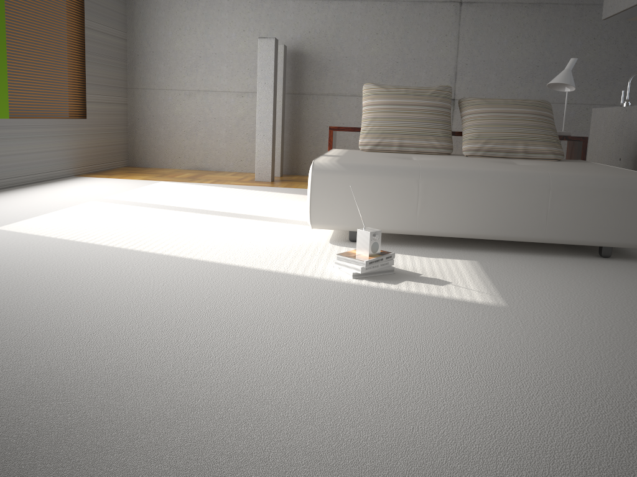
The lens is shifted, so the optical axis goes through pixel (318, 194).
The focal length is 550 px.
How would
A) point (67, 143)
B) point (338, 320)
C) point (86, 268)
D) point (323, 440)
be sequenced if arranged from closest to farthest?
point (323, 440) < point (338, 320) < point (86, 268) < point (67, 143)

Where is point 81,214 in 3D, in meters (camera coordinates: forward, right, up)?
(4.12, -1.78, -0.15)

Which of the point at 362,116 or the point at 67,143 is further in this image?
the point at 67,143

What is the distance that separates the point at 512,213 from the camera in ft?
10.9

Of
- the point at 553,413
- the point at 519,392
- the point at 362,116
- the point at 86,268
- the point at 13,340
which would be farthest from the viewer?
the point at 362,116

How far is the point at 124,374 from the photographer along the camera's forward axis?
1.66 m

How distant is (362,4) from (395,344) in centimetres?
597

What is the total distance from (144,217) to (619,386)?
131 inches

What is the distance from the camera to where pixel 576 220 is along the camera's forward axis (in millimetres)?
3297

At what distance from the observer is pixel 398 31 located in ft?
23.3

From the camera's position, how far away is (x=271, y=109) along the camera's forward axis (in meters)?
6.47

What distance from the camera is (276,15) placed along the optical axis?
286 inches

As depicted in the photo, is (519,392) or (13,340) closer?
(519,392)

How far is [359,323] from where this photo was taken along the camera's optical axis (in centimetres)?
215

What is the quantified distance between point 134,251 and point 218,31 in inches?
195

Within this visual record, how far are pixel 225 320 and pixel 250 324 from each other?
103 mm

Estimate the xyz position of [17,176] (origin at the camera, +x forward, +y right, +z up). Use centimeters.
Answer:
(540, -296, 18)

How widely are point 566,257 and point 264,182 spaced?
12.8 ft

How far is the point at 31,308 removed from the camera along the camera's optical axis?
2.16 m

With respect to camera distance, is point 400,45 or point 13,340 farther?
point 400,45

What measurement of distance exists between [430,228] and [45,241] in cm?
231

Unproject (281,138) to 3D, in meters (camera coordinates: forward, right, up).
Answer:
(7.11, -0.48, 0.73)

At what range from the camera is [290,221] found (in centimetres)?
418
